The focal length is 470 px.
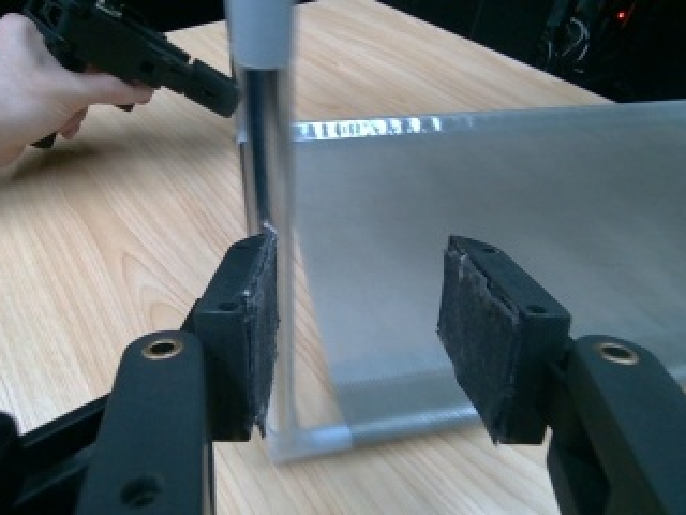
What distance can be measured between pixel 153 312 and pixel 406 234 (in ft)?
0.526

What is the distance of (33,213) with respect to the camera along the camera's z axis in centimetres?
29.4

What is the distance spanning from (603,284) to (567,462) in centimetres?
24.4

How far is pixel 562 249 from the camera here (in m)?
0.303

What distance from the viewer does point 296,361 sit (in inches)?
9.16

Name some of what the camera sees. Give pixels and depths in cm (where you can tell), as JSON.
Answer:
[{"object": "corner post", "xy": [260, 151]}, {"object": "frosted panel", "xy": [556, 183], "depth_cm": 35.4}]

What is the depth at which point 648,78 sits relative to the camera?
1515mm

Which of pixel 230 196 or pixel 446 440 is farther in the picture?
pixel 230 196

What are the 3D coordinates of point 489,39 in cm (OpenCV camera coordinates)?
(44.4, -66.0, 142.6)

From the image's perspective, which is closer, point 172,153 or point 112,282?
point 112,282

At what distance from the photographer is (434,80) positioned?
468 millimetres

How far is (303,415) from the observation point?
0.698 feet

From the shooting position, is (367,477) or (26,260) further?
(26,260)

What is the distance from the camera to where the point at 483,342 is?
0.089 metres

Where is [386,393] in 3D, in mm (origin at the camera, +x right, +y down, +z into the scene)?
(21, 65, 224)

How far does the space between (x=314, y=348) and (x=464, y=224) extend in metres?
0.141

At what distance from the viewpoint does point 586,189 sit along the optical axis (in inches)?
13.82
